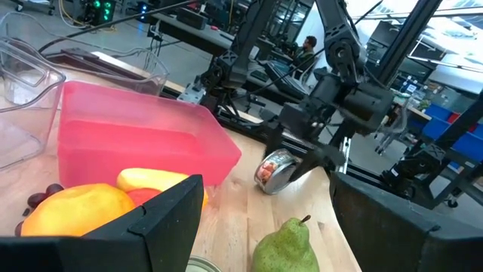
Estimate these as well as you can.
Operator: Find the true width of the can at (275, 169). [cm]
Robot: 8.1
Operator: Could you estimate how far the can at (275, 169) is from the camera? [cm]
Robot: 42.4
